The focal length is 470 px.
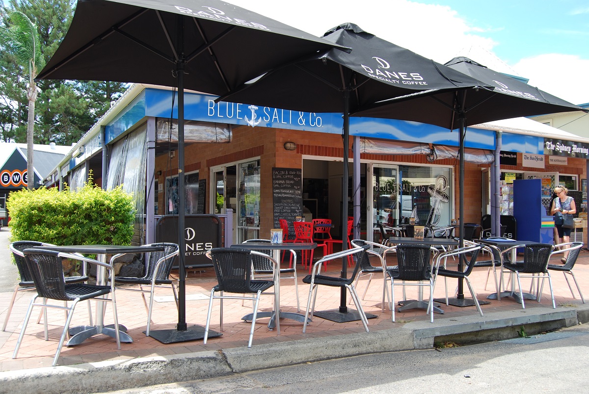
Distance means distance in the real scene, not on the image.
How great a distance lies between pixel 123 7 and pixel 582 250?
13780 mm

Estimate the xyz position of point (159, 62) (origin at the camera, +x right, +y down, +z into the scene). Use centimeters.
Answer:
(-139, -139, 485)

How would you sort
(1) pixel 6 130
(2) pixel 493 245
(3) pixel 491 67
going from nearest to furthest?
(2) pixel 493 245
(3) pixel 491 67
(1) pixel 6 130

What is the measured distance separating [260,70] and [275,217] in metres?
4.89

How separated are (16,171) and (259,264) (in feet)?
99.1

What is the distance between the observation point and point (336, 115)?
29.5ft

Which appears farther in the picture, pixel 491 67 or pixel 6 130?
pixel 6 130

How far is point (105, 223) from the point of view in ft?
24.0

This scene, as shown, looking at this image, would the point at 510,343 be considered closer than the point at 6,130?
Yes

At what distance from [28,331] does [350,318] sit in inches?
126

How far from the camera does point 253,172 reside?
35.1 feet

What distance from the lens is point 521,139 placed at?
1154cm

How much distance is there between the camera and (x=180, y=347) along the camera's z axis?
3.93 meters

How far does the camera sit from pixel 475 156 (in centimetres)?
1088

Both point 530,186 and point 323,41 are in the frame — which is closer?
point 323,41

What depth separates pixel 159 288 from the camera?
696cm

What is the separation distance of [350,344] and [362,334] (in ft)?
0.77

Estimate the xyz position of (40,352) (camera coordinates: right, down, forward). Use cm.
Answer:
(-205, 126, 379)

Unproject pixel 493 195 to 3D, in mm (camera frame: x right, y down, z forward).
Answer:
(4487, -44, 10602)

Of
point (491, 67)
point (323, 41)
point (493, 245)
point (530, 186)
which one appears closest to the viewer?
point (323, 41)

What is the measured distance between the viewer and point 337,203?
1495 centimetres

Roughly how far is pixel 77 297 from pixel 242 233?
7.48 metres

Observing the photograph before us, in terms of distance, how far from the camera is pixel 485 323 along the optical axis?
4.97m
